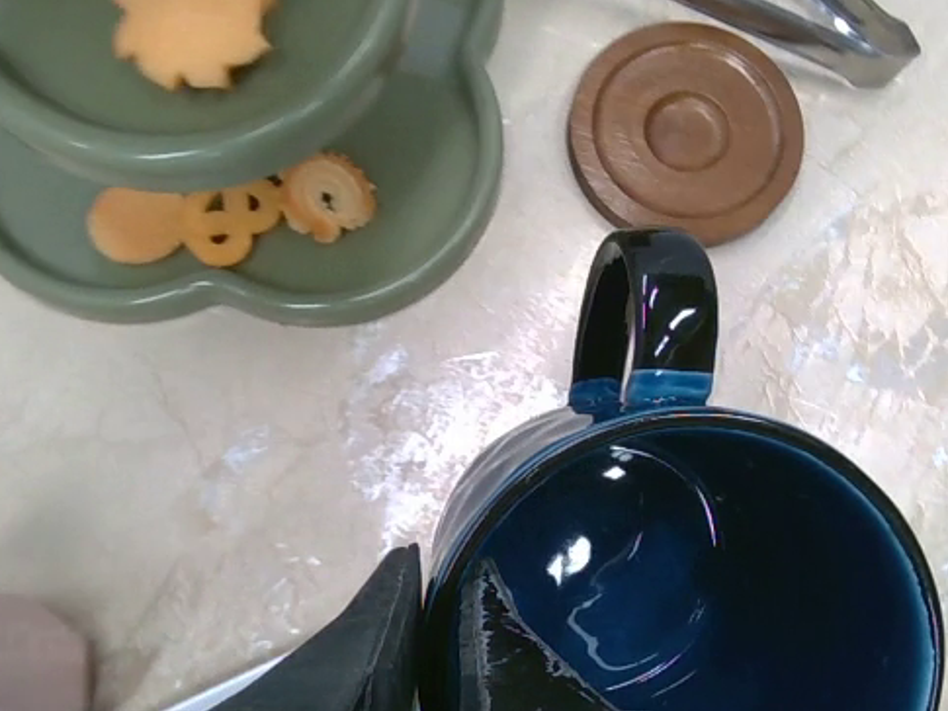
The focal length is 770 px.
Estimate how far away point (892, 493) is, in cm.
34.2
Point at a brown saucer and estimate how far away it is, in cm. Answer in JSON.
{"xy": [687, 133], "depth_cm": 35.3}
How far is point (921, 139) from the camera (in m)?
0.365
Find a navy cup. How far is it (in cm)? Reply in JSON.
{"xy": [730, 583], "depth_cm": 17.5}
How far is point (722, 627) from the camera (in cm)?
17.6
